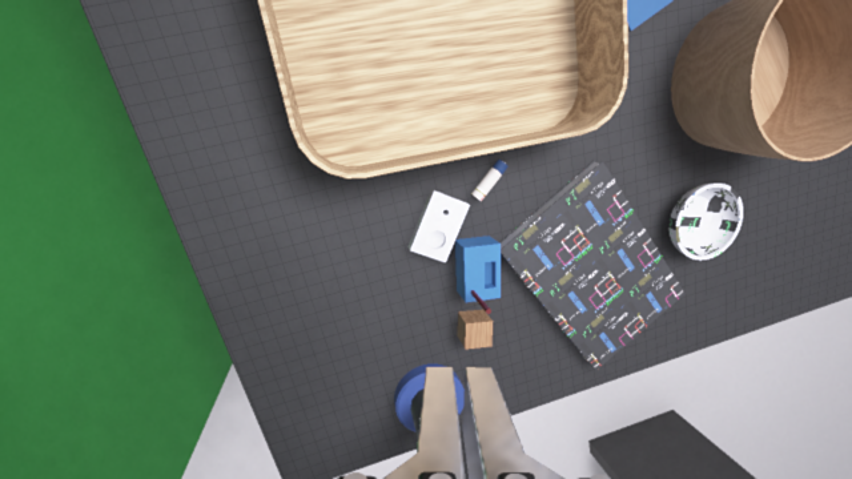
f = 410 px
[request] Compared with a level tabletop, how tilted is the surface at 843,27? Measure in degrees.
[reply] 85
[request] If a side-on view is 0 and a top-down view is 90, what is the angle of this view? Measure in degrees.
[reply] 71
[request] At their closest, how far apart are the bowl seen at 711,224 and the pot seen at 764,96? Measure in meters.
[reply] 0.039
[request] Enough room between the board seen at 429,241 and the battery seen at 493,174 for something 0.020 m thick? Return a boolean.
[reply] False
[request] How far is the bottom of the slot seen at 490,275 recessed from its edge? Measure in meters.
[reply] 0.013
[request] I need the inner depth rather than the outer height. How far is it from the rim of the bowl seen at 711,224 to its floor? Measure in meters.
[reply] 0.026
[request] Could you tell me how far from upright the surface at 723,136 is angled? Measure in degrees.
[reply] 5
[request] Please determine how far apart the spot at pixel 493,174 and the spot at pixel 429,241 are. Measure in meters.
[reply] 0.104
